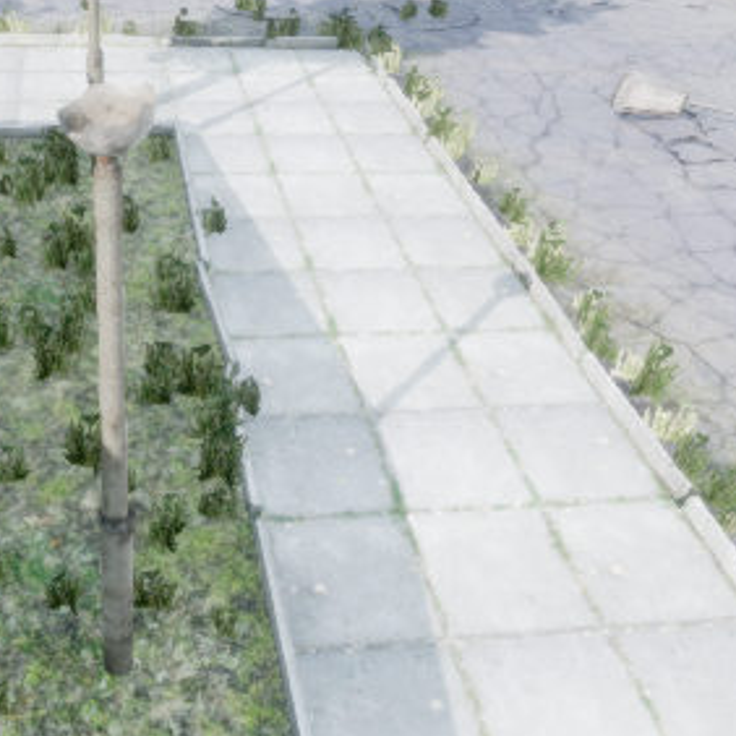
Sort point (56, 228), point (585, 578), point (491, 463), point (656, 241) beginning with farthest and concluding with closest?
point (656, 241) > point (56, 228) > point (491, 463) > point (585, 578)

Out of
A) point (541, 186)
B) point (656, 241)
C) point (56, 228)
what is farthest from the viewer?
point (541, 186)

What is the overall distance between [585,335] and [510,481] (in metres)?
1.94

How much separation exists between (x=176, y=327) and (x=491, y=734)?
4.02 metres

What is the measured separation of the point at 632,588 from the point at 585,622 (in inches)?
18.9

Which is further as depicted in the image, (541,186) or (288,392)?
(541,186)

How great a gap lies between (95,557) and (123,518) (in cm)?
158

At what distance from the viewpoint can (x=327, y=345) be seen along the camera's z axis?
726cm

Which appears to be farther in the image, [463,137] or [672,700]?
[463,137]

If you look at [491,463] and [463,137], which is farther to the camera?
[463,137]

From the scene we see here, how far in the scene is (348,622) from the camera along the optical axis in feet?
16.9

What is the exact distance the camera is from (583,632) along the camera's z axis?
549 centimetres

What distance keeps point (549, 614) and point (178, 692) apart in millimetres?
2383

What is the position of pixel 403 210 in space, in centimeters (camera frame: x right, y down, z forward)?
(30, -169, 933)

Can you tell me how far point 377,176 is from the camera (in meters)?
9.87

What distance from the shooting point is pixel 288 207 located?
899 centimetres

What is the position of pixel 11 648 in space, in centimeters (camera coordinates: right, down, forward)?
(-207, 164, 450)

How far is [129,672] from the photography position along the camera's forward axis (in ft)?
15.0

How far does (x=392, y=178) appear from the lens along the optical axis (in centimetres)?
987

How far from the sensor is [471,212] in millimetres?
9512

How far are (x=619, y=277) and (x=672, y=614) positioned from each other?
13.2 ft

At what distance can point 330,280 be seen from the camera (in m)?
8.04

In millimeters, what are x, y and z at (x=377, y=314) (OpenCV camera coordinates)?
(21, -475, 7742)
